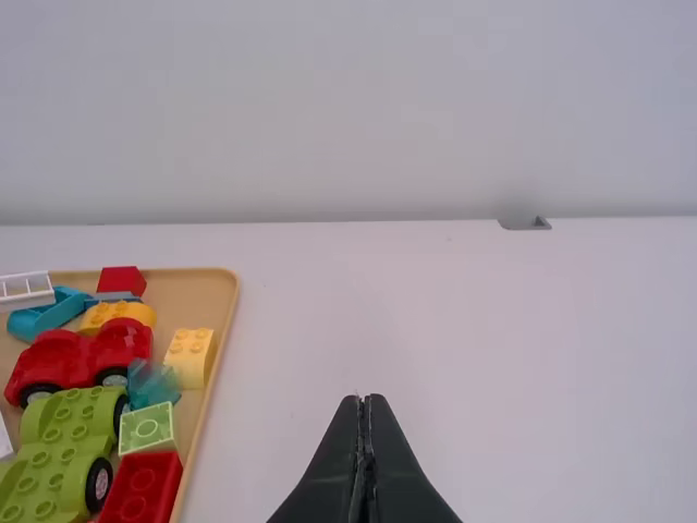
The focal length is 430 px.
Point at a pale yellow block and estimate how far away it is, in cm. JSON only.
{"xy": [191, 357], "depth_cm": 33.0}
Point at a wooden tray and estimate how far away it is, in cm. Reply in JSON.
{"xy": [187, 288], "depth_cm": 43.7}
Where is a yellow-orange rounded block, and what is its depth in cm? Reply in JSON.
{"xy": [118, 314], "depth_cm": 36.7}
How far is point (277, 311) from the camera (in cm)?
40.8
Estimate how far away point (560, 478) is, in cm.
27.2
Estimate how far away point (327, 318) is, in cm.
40.0
